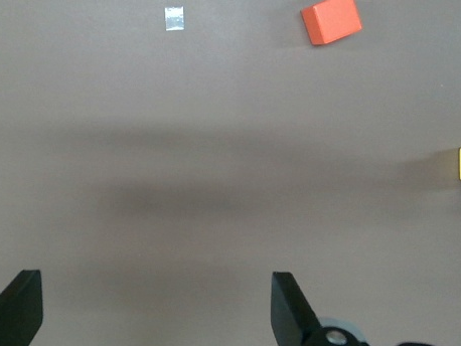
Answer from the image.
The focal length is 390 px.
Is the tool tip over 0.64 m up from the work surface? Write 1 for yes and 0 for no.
0.

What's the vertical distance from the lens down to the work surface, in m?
0.535 m.

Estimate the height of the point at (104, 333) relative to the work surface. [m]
0.000 m.

